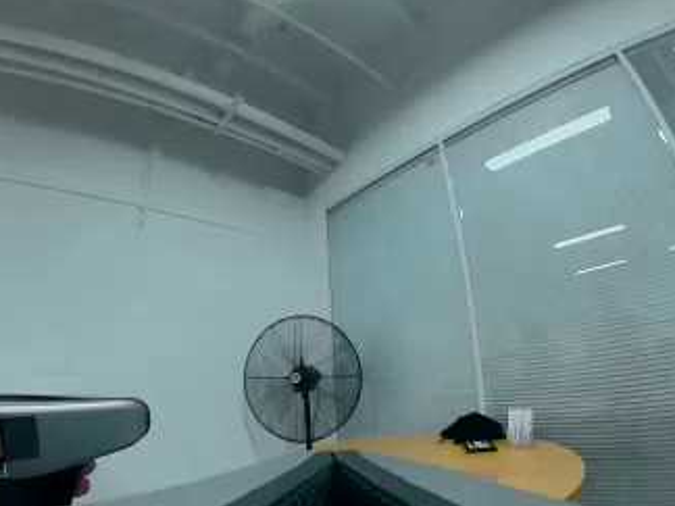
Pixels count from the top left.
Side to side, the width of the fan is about 0.8 metres.
